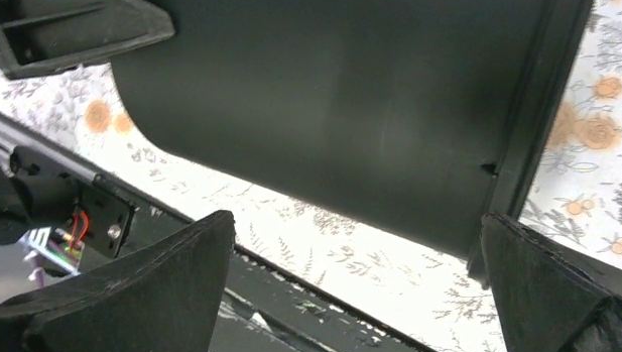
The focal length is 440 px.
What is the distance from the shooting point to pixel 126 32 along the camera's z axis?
246 mm

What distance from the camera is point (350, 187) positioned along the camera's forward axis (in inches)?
9.29

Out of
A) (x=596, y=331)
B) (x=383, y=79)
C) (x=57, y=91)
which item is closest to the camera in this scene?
(x=596, y=331)

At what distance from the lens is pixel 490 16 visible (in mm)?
175

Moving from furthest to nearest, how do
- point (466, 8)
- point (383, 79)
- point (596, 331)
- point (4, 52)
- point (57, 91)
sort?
point (57, 91) > point (4, 52) > point (383, 79) > point (466, 8) > point (596, 331)

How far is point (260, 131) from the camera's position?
24.7 centimetres

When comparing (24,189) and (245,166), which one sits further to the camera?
(24,189)

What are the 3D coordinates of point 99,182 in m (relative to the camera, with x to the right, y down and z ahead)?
(-0.254, 0.007, 0.556)

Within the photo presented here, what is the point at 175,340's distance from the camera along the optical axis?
109mm

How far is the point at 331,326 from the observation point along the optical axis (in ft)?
1.463

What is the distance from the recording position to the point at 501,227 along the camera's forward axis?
4.91 inches

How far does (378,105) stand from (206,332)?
0.125m

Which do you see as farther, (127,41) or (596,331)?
(127,41)

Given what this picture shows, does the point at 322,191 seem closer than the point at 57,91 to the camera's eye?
Yes

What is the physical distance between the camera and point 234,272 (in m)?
0.487

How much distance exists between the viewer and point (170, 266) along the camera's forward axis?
4.18 inches

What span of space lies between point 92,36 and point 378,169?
170 millimetres

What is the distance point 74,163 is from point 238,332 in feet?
0.972

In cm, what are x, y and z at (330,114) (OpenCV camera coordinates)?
(1.0, -3.1, 22.0)

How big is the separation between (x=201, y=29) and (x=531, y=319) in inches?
8.37

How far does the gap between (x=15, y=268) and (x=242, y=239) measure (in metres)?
0.342

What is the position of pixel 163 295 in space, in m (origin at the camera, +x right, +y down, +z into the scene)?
(-0.033, 0.027, 0.103)

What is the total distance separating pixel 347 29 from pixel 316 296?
31.5 cm
